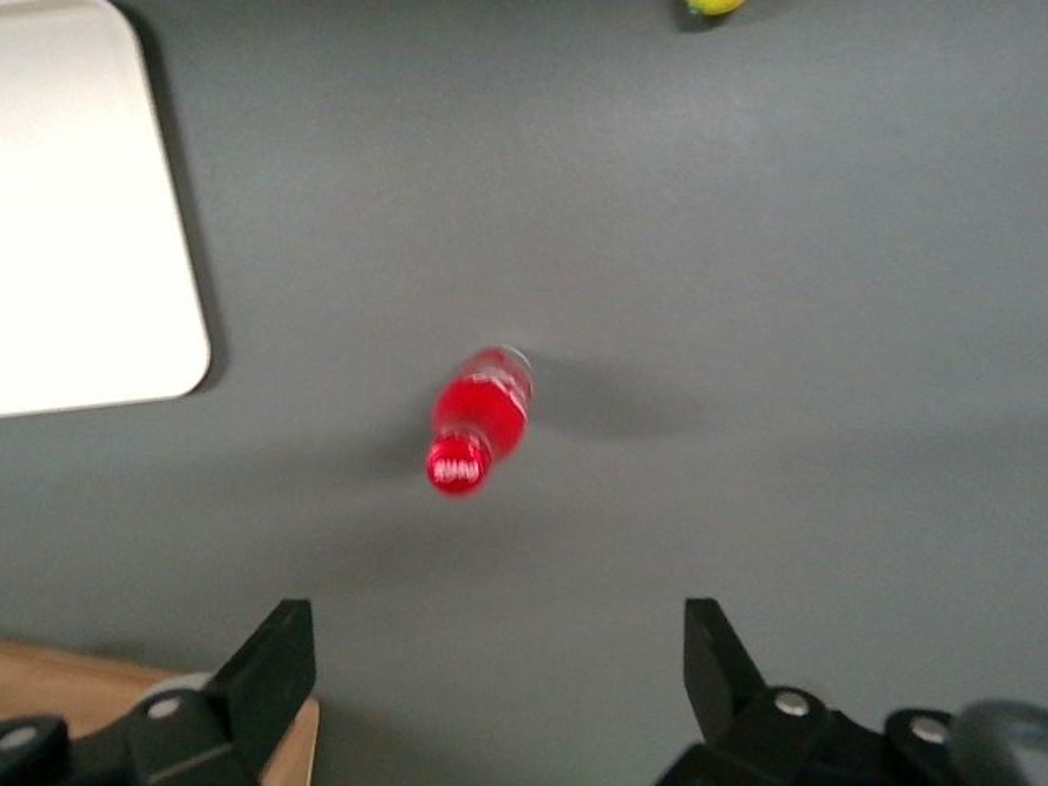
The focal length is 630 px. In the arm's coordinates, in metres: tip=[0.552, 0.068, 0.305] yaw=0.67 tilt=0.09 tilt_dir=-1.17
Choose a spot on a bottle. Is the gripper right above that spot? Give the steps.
Bottle: at (475, 416)
Spot straight below the gripper: (521, 422)
Offset right in the image ≈ -0.021 m
Offset up in the image ≈ 0.011 m
Image right, in the arm's axes = (cos(yaw), sin(yaw)) = (cos(0.67), sin(0.67)) = (0.784, 0.621)
Image up, in the arm's axes = (-sin(yaw), cos(yaw)) = (-0.621, 0.784)
Move = offset right · image right + offset up · image up = -0.021 · (0.784, 0.621) + 0.011 · (-0.621, 0.784) = (-0.023, -0.004) m
New position = tip + move = (0.552, 0.068) + (-0.023, -0.004) = (0.529, 0.064) m
Length of the move = √((-0.023)² + (-0.004)²) = 0.023 m
Lined up (within 0.02 m)? 0.023 ≥ 0.02, so no
